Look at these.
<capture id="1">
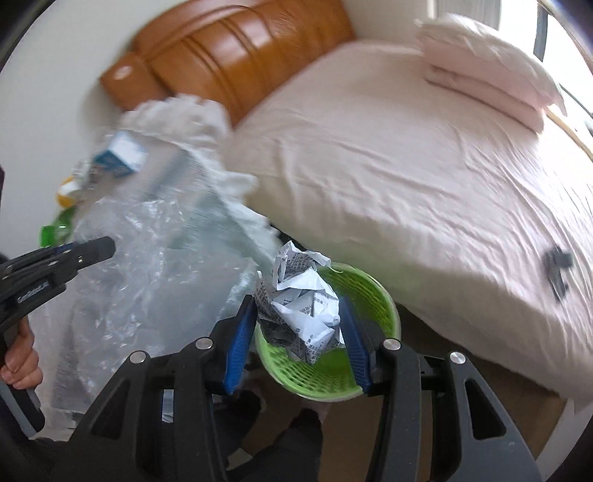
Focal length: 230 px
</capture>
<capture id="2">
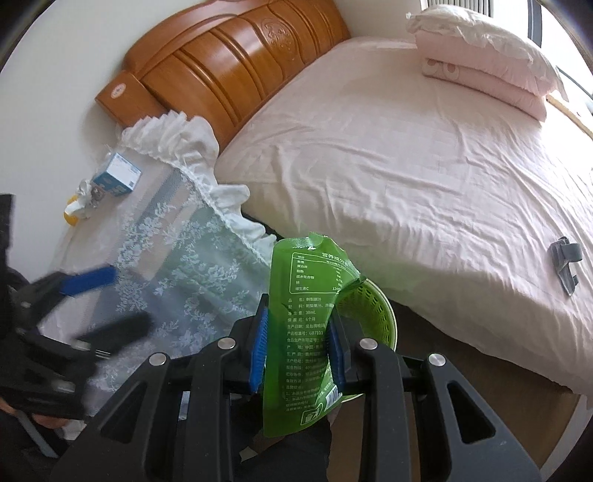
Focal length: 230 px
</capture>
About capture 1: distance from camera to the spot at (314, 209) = 56 centimetres
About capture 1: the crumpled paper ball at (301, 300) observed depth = 10 centimetres
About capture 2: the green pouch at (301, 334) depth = 10 centimetres
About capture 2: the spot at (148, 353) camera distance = 34 centimetres
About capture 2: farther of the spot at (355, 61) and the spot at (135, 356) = The spot at (355, 61)
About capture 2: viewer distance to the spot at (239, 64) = 67 centimetres
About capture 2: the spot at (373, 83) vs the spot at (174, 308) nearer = The spot at (174, 308)
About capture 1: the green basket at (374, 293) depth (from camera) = 43 centimetres
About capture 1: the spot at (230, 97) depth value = 70 centimetres
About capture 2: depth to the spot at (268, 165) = 66 centimetres
